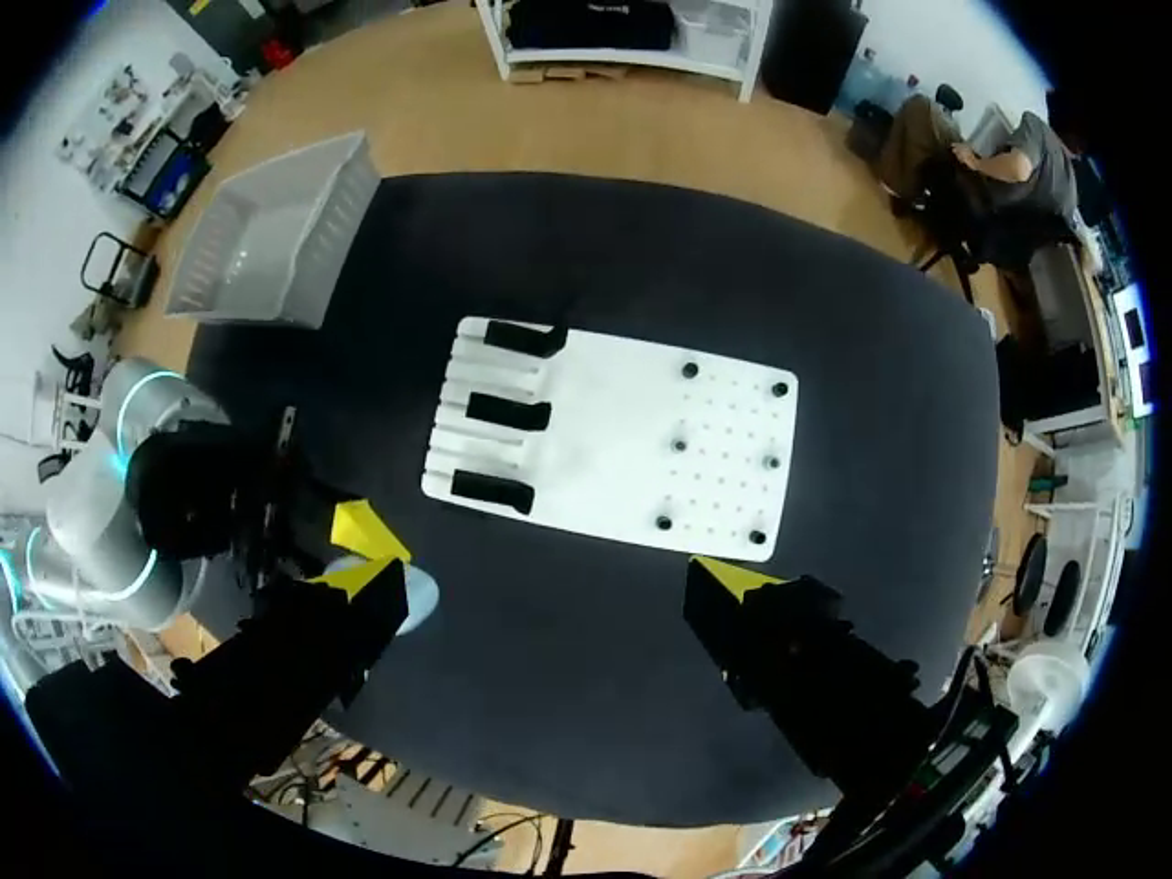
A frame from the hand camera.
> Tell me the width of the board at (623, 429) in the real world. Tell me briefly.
About 6.3 inches.
